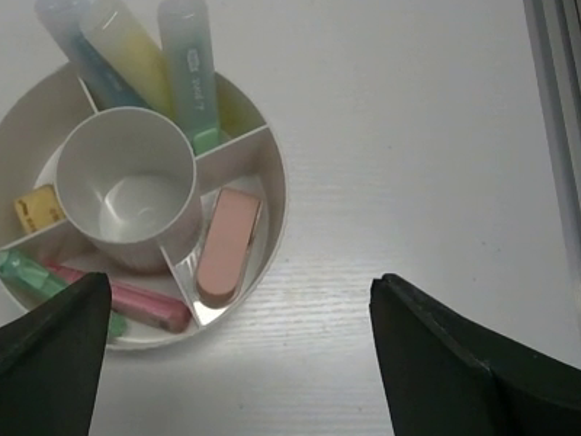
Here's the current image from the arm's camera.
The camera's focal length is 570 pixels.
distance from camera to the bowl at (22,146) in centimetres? Approximately 29.5 centimeters.
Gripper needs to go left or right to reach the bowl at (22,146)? Left, judging by the image.
